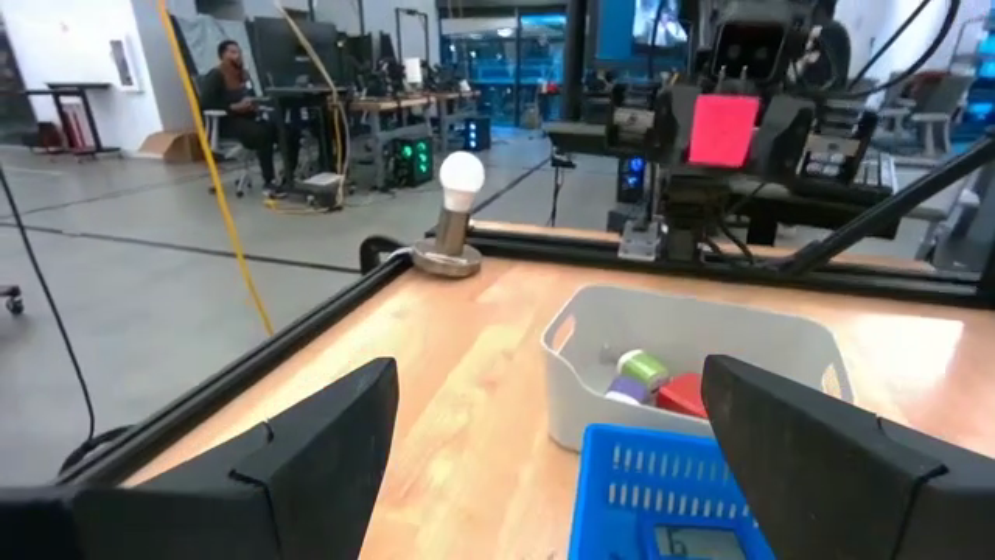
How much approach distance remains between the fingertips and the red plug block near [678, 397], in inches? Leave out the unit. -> 9.0
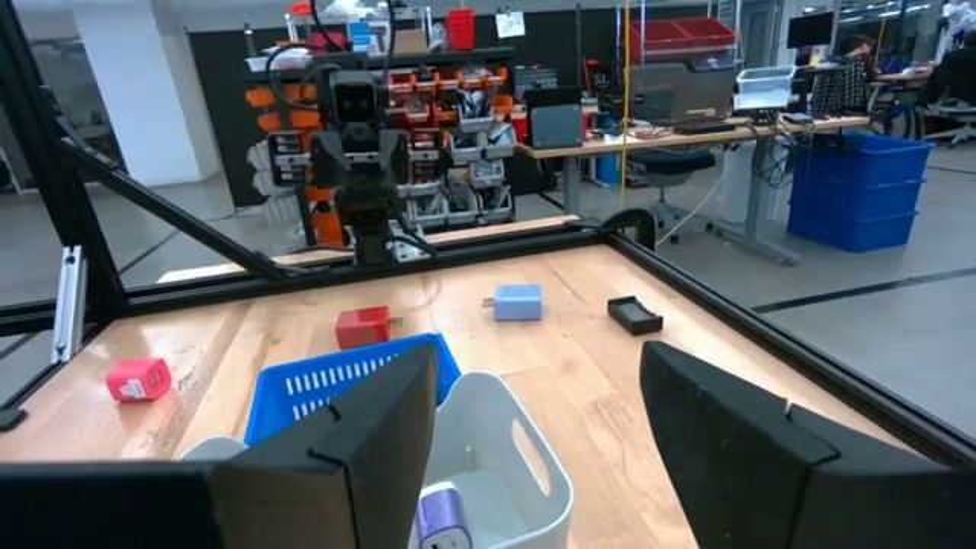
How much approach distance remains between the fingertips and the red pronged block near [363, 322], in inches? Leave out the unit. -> 15.0
